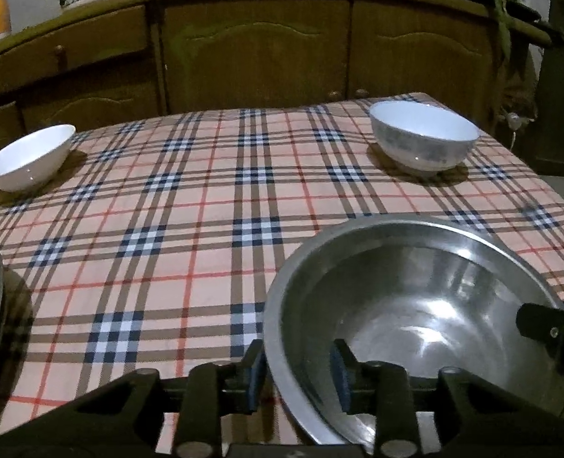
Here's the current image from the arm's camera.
Question: Between the spot at <472, 453> and the spot at <331, 184>, how far is it in cm? Round it. Just the number.
Answer: 32

Question: Please determine how far apart the spot at <120, 13> and the spot at <383, 104> are. (in cm) Round it. Just the number.
Answer: 54

Question: What's the distance from my viewpoint to the spot at <120, 13> in cm? Round it. Just the number.
Answer: 53

Question: Under 13 centimeters from the camera, the spot at <465, 336>? Reply YES or NO.
Answer: NO

Question: I'd like the distance from the camera to the spot at <472, 453>. (in cm) Round it. Just the number.
Answer: 5

Question: Tell me the distance from the viewpoint to the spot at <518, 231>. (in cm) Round it. Just the number.
Answer: 28

